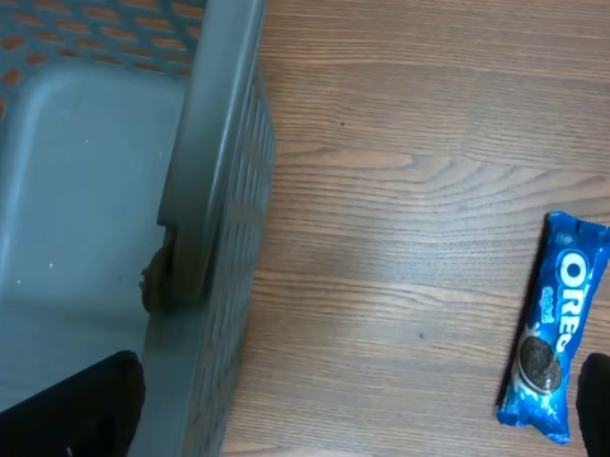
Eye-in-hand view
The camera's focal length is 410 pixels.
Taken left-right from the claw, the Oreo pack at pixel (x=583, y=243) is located 0.202 m to the right.
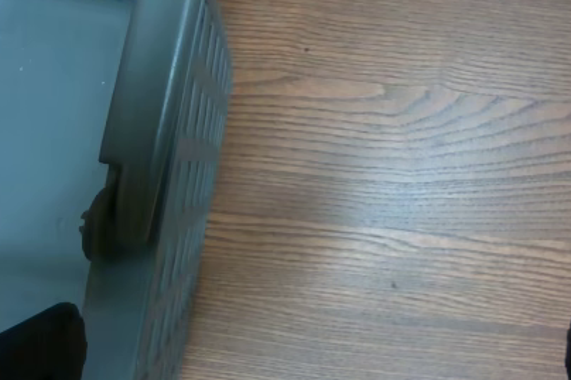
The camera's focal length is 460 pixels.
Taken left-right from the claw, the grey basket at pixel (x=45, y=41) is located 0.235 m to the left.
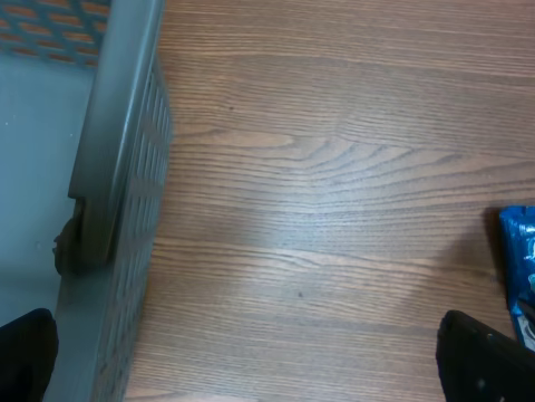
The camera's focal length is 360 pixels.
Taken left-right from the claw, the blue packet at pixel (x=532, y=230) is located 0.294 m to the right.
